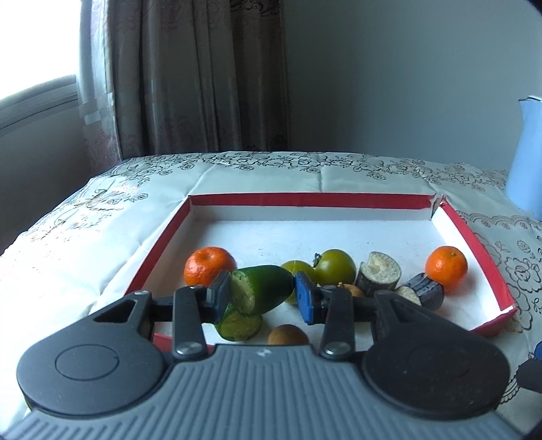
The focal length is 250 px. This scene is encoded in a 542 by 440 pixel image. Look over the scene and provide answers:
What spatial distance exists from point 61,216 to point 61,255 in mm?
144

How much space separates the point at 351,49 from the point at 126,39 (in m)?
0.877

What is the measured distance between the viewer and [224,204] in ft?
0.975

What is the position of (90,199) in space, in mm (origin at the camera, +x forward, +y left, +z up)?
(394, 327, 29)

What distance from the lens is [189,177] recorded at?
42.8 cm

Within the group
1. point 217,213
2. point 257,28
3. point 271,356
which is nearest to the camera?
point 271,356

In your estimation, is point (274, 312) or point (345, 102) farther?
point (345, 102)

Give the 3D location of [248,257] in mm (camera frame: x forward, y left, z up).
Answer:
(245, 15, -41)

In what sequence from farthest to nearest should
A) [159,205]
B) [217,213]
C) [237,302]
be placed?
1. [159,205]
2. [217,213]
3. [237,302]

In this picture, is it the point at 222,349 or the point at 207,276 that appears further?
the point at 207,276

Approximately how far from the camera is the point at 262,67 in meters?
0.990

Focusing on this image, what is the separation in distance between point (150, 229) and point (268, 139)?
38.76 inches

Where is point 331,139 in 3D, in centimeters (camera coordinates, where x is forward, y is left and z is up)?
(112.5, -31.5, 35.2)

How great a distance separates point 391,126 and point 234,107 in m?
0.653

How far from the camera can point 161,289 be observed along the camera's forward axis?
0.680 ft

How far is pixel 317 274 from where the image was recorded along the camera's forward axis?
191 millimetres

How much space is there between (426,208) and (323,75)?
96.0 cm

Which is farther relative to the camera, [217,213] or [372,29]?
[372,29]

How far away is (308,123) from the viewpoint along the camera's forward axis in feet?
3.773

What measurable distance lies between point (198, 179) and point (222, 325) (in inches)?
12.20

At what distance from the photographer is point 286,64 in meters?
1.065

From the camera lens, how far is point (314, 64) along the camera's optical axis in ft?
3.268

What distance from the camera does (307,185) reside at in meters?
0.384
